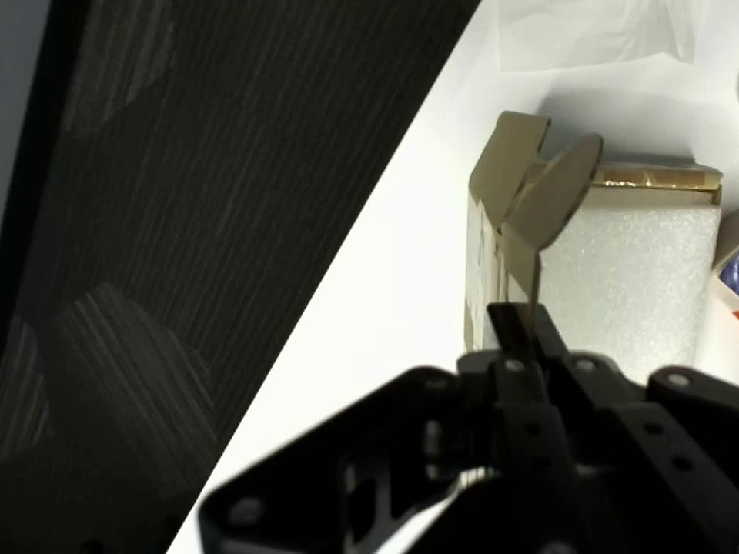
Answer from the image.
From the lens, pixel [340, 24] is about 1160 millimetres away.
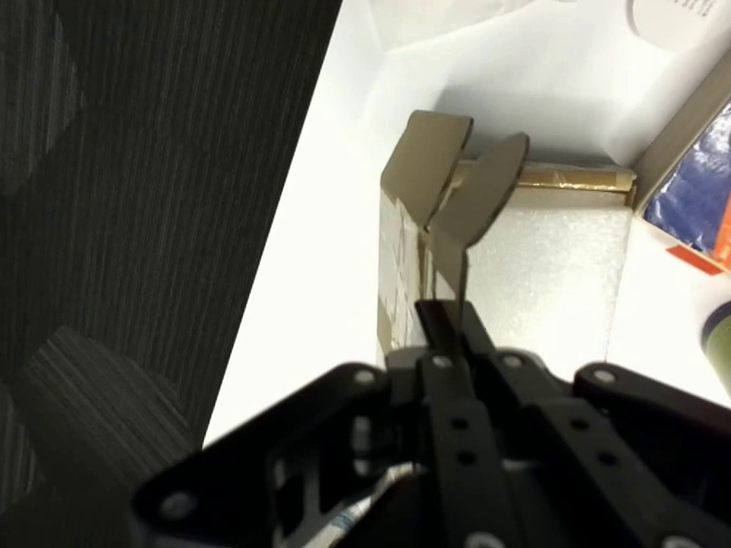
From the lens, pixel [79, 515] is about 1852 millimetres away.
